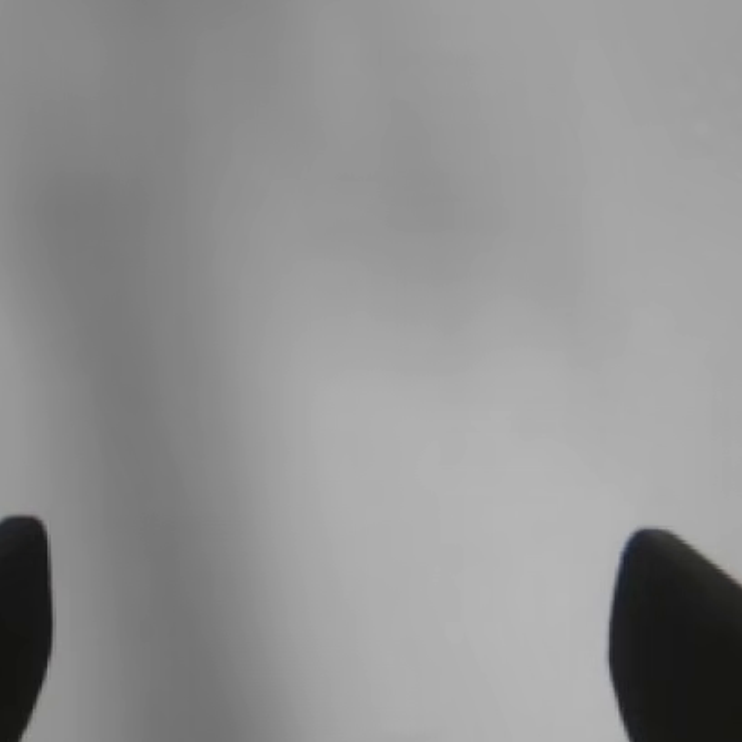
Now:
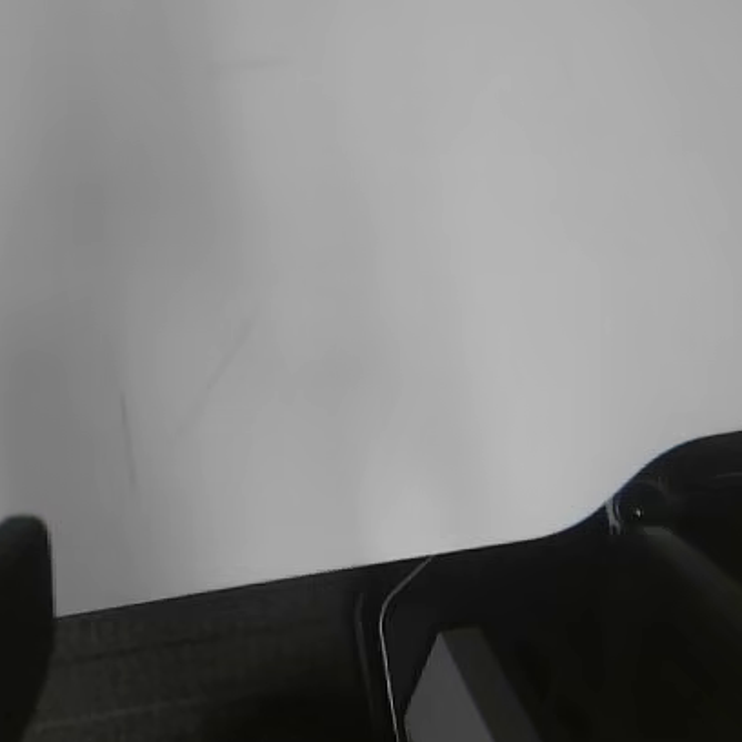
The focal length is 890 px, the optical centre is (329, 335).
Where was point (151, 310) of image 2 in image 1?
out of view
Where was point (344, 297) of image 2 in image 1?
out of view
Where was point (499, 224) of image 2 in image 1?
out of view
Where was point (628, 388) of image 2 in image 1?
out of view
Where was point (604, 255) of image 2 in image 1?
out of view
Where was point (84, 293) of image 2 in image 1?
out of view
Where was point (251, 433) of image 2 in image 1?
out of view
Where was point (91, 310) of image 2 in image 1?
out of view
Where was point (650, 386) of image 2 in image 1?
out of view
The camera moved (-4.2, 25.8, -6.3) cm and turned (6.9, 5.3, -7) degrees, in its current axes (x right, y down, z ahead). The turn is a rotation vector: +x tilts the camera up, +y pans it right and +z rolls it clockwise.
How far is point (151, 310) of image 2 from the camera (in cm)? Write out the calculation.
In image 1: out of view, so can't triangulate
Depth by eye ≈ 32.6 cm
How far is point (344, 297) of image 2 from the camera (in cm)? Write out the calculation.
In image 1: out of view, so can't triangulate
Depth by eye ≈ 32.0 cm
